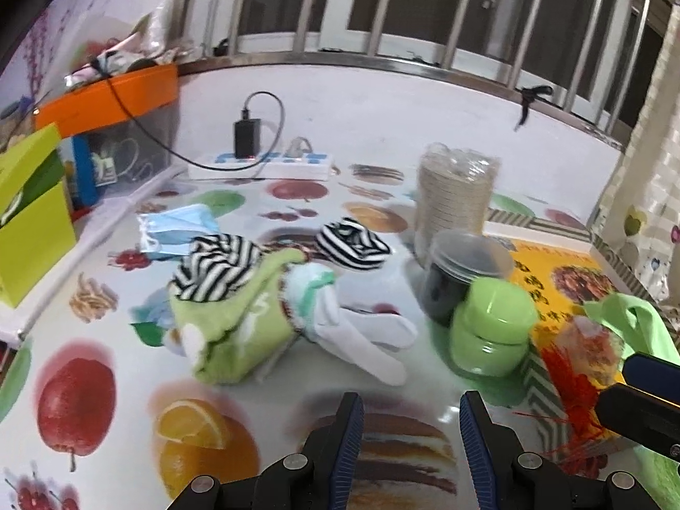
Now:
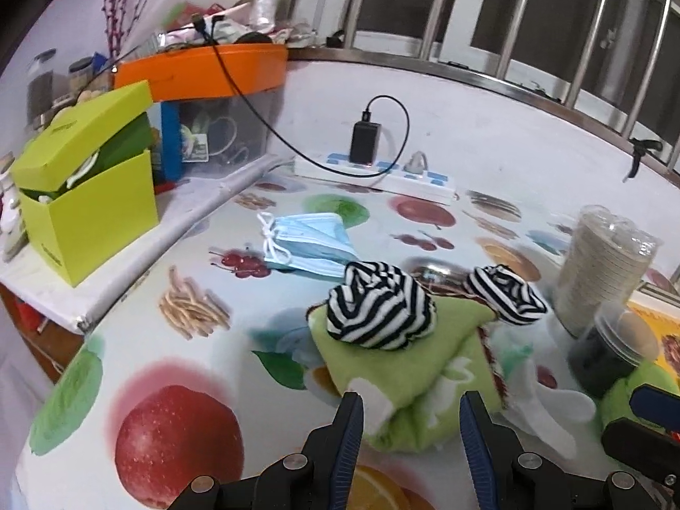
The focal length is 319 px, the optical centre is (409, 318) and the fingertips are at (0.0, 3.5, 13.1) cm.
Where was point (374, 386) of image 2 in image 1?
[196, 327]
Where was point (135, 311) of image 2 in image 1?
[54, 311]
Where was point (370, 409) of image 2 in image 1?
[192, 347]
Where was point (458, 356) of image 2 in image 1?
[262, 293]
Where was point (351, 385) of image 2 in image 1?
[183, 331]
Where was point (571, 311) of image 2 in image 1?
[425, 250]
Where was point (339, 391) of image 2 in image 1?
[181, 341]
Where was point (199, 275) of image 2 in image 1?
[99, 275]
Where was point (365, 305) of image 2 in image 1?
[200, 268]
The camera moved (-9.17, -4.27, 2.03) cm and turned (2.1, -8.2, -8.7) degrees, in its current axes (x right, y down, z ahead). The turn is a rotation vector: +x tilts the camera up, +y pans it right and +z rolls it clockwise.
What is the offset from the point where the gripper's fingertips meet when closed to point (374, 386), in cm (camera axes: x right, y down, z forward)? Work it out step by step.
In image 1: (196, 327)
Lens distortion: too large to triangulate
Depth by eye ≈ 16.8 cm
Right of the camera = (x - centre x) × depth / focal length = (374 - 409) × 16.8 / 319 = -1.8 cm
Down from the camera = (y - centre y) × depth / focal length = (386 - 318) × 16.8 / 319 = 3.6 cm
Offset = (right, down, depth) - fingertips = (-1.8, 3.6, 16.8) - (0.0, 3.5, 13.1) = (-1.8, 0.1, 3.7) cm
Between the fingers? no
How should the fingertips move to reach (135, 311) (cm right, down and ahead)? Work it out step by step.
In image 1: (54, 311)
Lens distortion: too large to triangulate
Depth by eye ≈ 17.7 cm
Right of the camera ≈ -21.0 cm
Down from the camera ≈ -0.6 cm
Offset = (right, down, depth) - fingertips = (-21.0, -0.6, 17.7) - (0.0, 3.5, 13.1) = (-21.0, -4.1, 4.6) cm
Between the fingers? no
